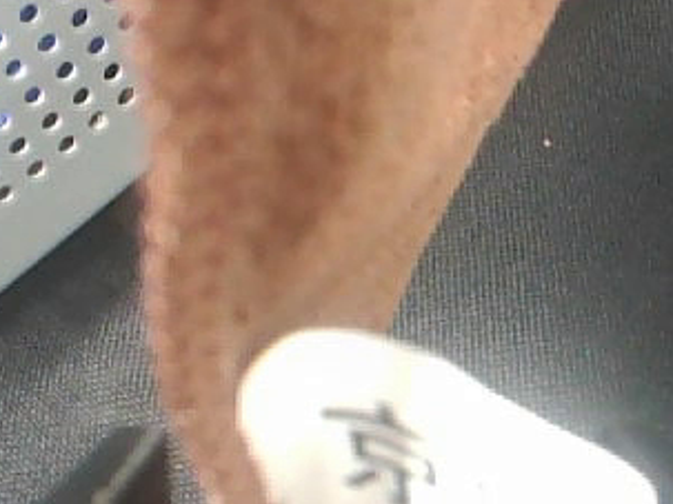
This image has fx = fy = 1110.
In this picture, how far from the camera is pixel (556, 194) in cm? No need to be exact. Leave out the unit.
Answer: 26
What's the distance from my viewpoint to pixel (29, 318) in cm? No need to be exact. Leave out the unit.
Answer: 28
Quick one: depth of pixel (14, 438) in cm? No need to be exact. Leave out the unit.
Answer: 26
does the camera sit more than 12 centimeters from pixel (474, 294)
(Y/N)
Answer: Y
What's the depth to pixel (123, 298) in cm? No need to be exact. Leave out the unit.
Answer: 27
If you measured straight from pixel (123, 298) to pixel (556, 194) with a ruler, what would you get in cm? No need to be exact. Leave out the unit.
Answer: 11
